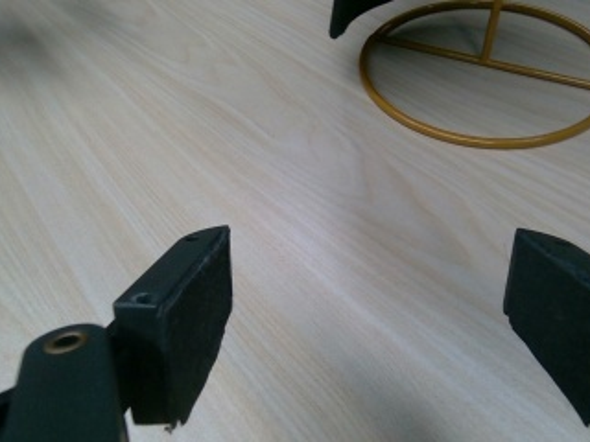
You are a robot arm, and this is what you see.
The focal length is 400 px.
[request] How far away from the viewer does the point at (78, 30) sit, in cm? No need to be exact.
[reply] 34 centimeters
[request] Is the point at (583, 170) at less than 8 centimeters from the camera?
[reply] no
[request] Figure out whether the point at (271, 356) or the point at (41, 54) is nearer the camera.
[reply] the point at (271, 356)
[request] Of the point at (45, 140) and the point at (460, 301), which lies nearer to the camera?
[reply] the point at (460, 301)
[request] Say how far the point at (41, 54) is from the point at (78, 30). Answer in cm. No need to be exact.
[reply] 4 centimeters
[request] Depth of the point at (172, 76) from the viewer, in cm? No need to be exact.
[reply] 28 centimeters
